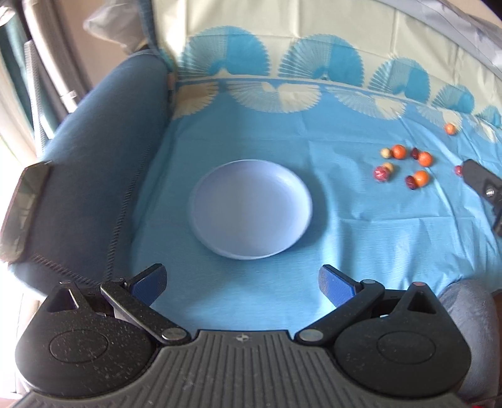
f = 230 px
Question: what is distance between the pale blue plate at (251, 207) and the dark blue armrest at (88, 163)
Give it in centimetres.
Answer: 27.6 cm.

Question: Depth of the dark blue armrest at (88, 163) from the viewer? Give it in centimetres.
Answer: 29.5 cm.

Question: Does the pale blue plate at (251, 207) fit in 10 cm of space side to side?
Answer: No.

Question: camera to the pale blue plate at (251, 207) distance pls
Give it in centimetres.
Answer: 38.8 cm.

